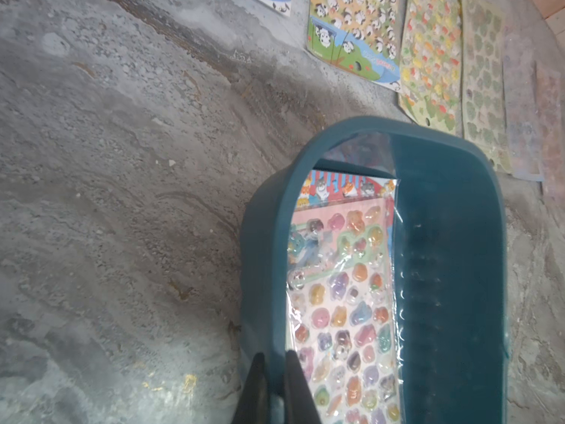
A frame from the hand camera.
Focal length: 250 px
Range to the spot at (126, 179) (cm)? 12.8 centimetres
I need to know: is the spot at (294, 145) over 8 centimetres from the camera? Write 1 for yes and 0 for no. 1
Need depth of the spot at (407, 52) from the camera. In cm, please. 24.3 centimetres
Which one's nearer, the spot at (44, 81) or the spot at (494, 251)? The spot at (44, 81)
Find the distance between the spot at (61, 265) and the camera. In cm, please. 11.2 centimetres
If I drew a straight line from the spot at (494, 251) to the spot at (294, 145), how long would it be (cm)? 13.6 centimetres
